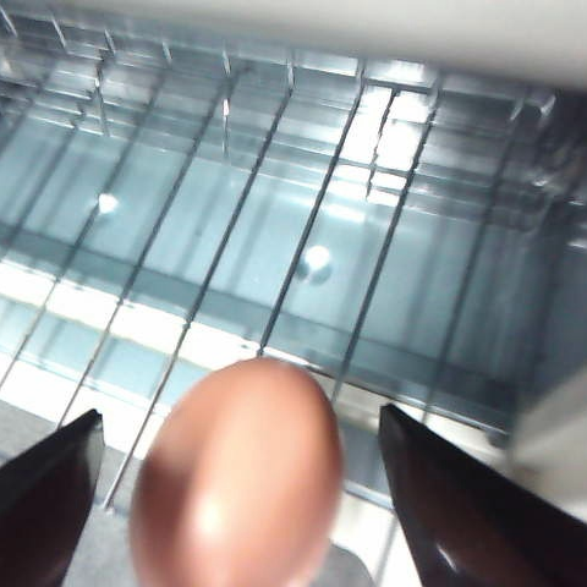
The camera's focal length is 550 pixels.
[INFO] the rack at (208, 245) side relative to gripper (left/right): left
[INFO] camera-to-egg at (242, 478) distance: 11 cm
[INFO] axial distance tip to the rack at (208, 245): 12 cm
